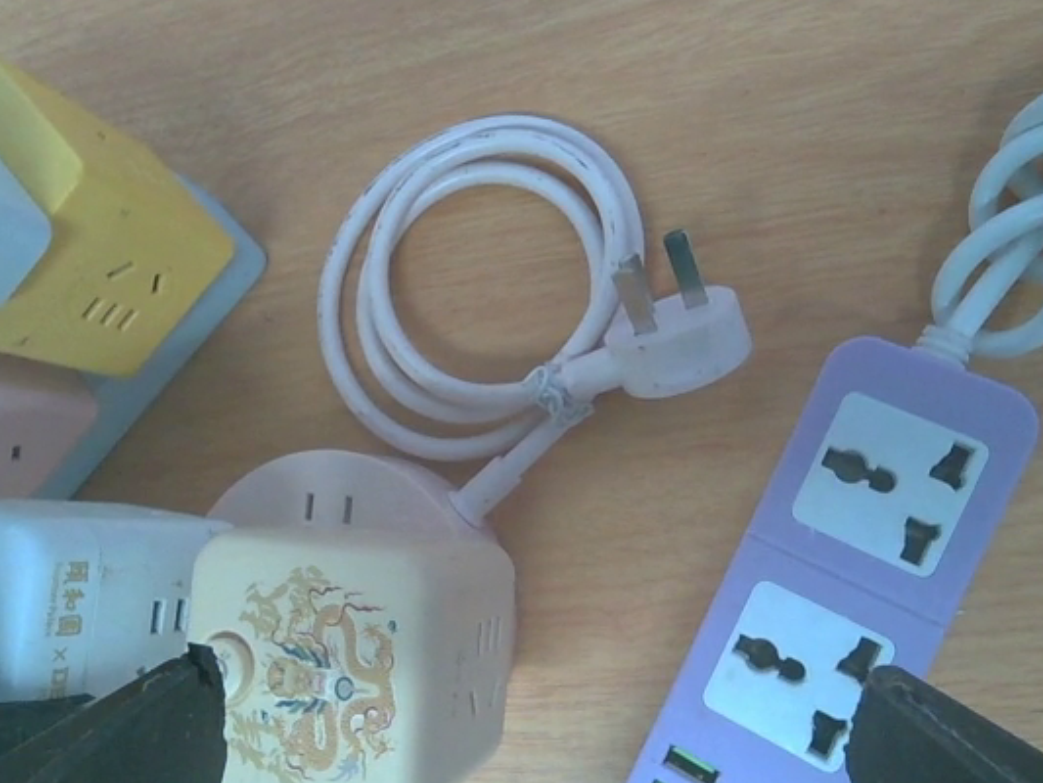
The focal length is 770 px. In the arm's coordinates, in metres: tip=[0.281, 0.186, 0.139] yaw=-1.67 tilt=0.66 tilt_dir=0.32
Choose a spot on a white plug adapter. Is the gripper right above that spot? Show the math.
White plug adapter: pixel (355, 615)
Going straight down, the gripper lands at: (674, 617)
Gap right in the image ~ -0.050 m
Gap up in the image ~ 0.006 m
Image right, in the arm's axes = (cos(yaw), sin(yaw)) = (cos(-1.67), sin(-1.67)) = (-0.099, -0.995)
Image up, in the arm's axes = (-sin(yaw), cos(yaw)) = (0.995, -0.099)
Move = gap right * image right + gap up * image up = -0.050 * (-0.099, -0.995) + 0.006 * (0.995, -0.099) = (0.011, 0.049) m
New position = tip + move = (0.281, 0.186) + (0.011, 0.049) = (0.292, 0.235) m
Length of the move = sqrt(0.011**2 + 0.049**2) = 0.050 m
Lined up (within 0.02 m)? 0.050 >= 0.02, so no
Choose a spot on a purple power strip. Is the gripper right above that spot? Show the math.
Purple power strip: pixel (873, 527)
Going straight down, the gripper lands at: (674, 617)
Gap right in the image ~ 0.050 m
Gap up in the image ~ 0.024 m
Image right, in the arm's axes = (cos(yaw), sin(yaw)) = (cos(-1.67), sin(-1.67)) = (-0.099, -0.995)
Image up, in the arm's axes = (-sin(yaw), cos(yaw)) = (0.995, -0.099)
Move = gap right * image right + gap up * image up = 0.050 * (-0.099, -0.995) + 0.024 * (0.995, -0.099) = (0.019, -0.052) m
New position = tip + move = (0.281, 0.186) + (0.019, -0.052) = (0.300, 0.134) m
Length of the move = sqrt(0.019**2 + (-0.052)**2) = 0.055 m
Lined up (within 0.02 m)? 0.055 >= 0.02, so no
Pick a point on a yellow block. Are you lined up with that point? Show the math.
Yellow block: pixel (134, 255)
Going straight down, the gripper lands at: (674, 617)
Gap right in the image ~ -0.137 m
Gap up in the image ~ 0.099 m
Image right, in the arm's axes = (cos(yaw), sin(yaw)) = (cos(-1.67), sin(-1.67)) = (-0.099, -0.995)
Image up, in the arm's axes = (-sin(yaw), cos(yaw)) = (0.995, -0.099)
Move = gap right * image right + gap up * image up = -0.137 * (-0.099, -0.995) + 0.099 * (0.995, -0.099) = (0.112, 0.127) m
New position = tip + move = (0.281, 0.186) + (0.112, 0.127) = (0.393, 0.313) m
Length of the move = sqrt(0.112**2 + 0.127**2) = 0.169 m
Lined up (within 0.02 m)? 0.169 >= 0.02, so no
